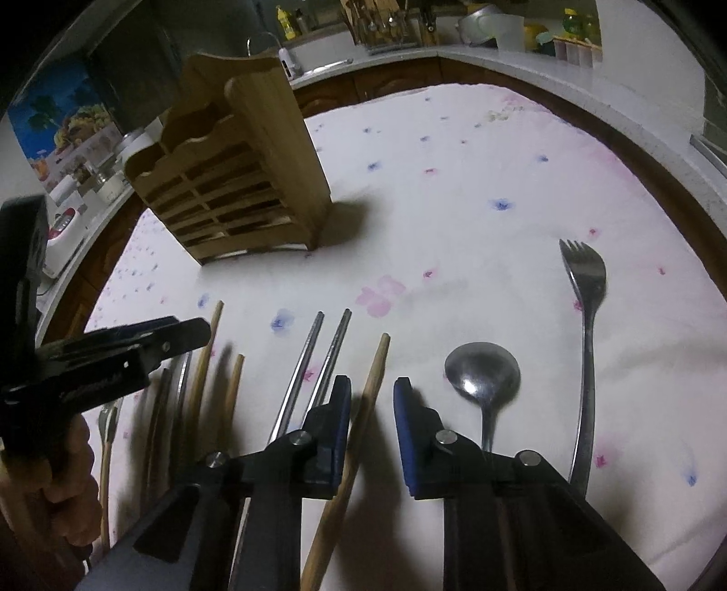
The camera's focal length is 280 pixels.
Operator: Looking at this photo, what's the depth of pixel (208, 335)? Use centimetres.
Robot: Roughly 15.8 cm.
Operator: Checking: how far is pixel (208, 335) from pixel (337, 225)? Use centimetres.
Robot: approx 12.6 cm
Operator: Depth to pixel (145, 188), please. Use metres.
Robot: That's 0.161 m.
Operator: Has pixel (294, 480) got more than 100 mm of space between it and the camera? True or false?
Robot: False
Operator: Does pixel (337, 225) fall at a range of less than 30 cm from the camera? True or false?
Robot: True
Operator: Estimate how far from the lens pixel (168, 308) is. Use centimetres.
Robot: About 22.3 cm.
